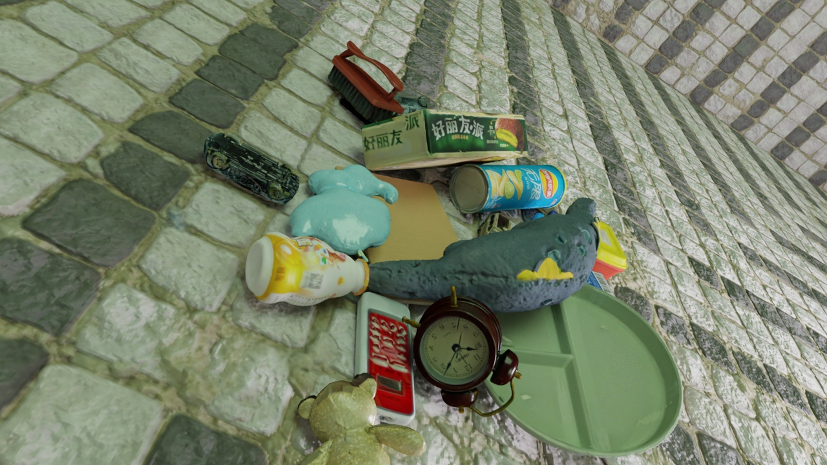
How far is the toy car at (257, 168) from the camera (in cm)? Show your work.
Edge pixels: (204, 143), (296, 193)
Real span parallel to the image plane ~ 11.0 cm
Span in pixels = sqrt((296 - 204)**2 + (193 - 143)**2) = 105 px
Focal length ~ 590 px
Distance = focal length * real span / span in pixels = 590 * 11.0 / 105 = 61.8 cm
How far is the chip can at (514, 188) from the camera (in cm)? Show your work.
Edge pixels: (449, 188), (565, 188)
Real span parallel to the image plane ~ 17.4 cm
Span in pixels = 565 - 449 = 116 px
Distance = focal length * real span / span in pixels = 590 * 17.4 / 116 = 88.5 cm
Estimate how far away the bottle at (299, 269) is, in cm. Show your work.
Edge pixels: (245, 266), (369, 275)
Real span parallel to the image plane ~ 11.3 cm
Span in pixels = sqrt((369 - 245)**2 + (275 - 266)**2) = 124 px
Distance = focal length * real span / span in pixels = 590 * 11.3 / 124 = 53.8 cm
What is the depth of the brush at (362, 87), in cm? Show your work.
Edge pixels: (340, 53), (395, 115)
Real span parallel to the image plane ~ 12.1 cm
Span in pixels = sqrt((395 - 340)**2 + (115 - 53)**2) = 83 px
Distance = focal length * real span / span in pixels = 590 * 12.1 / 83 = 86.0 cm
